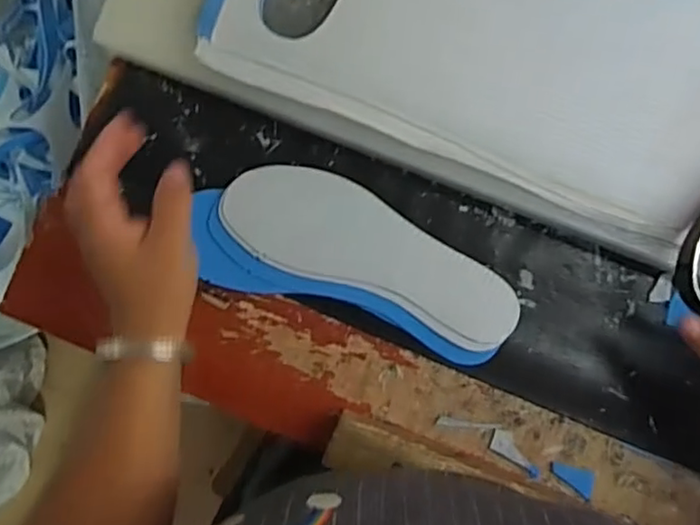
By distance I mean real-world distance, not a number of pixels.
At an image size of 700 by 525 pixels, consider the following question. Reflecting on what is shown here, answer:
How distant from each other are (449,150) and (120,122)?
0.811 feet

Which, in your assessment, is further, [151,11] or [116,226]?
[151,11]

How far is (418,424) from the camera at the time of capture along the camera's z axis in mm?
503

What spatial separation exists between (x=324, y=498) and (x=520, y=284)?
27.3 cm

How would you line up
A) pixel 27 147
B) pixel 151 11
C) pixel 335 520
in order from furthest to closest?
1. pixel 27 147
2. pixel 151 11
3. pixel 335 520

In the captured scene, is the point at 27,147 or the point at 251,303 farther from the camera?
the point at 27,147

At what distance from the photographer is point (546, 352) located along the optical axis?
1.671ft

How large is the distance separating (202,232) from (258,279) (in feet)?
0.198

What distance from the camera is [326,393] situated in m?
0.508

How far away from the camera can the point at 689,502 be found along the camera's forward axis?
0.475 metres

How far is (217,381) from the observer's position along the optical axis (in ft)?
1.682

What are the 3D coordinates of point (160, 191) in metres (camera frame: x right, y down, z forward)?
(-0.120, -0.045, 0.400)

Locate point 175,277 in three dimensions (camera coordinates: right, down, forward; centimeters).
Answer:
(-10.9, 0.9, 39.2)

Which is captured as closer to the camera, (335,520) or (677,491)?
(335,520)

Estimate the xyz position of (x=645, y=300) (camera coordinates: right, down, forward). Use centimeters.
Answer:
(23.9, 3.1, 51.1)

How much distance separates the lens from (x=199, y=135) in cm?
55.2

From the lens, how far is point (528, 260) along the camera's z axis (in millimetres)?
520

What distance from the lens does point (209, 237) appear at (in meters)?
0.520

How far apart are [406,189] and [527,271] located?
0.121 meters

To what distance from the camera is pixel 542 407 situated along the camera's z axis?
49.6 cm

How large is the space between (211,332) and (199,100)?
0.670 ft

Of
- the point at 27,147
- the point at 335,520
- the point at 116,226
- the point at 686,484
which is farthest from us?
the point at 27,147

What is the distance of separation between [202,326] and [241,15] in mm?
253
